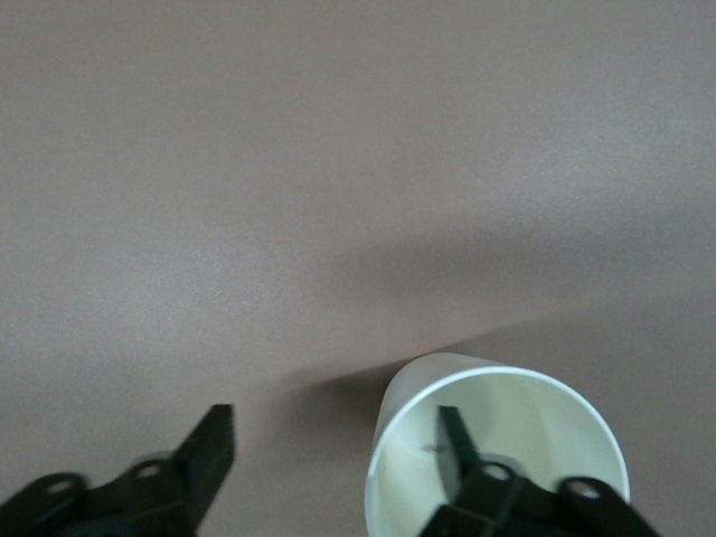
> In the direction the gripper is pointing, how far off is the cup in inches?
Approximately 1.1 inches.
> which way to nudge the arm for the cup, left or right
Right!
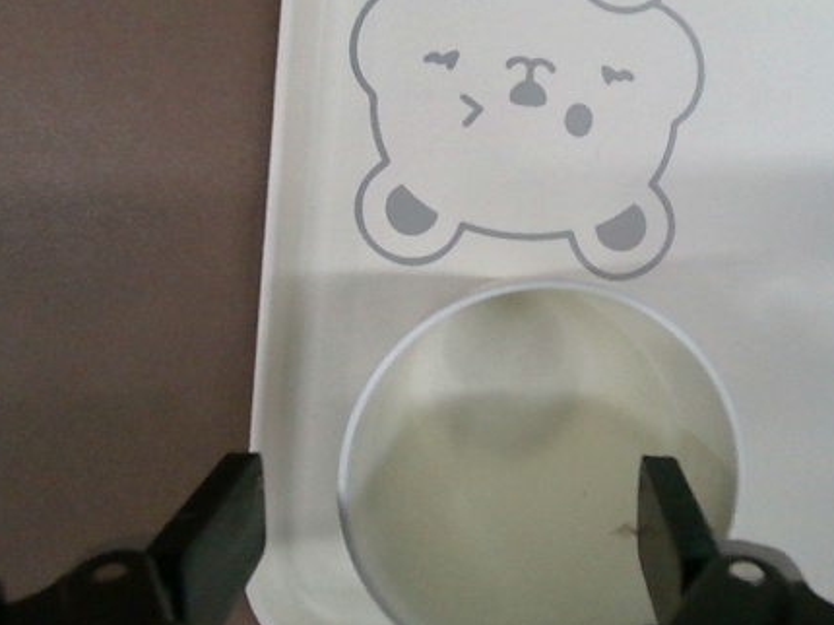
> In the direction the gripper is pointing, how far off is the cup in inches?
Approximately 2.3 inches.
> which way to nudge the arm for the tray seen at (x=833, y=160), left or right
Right!
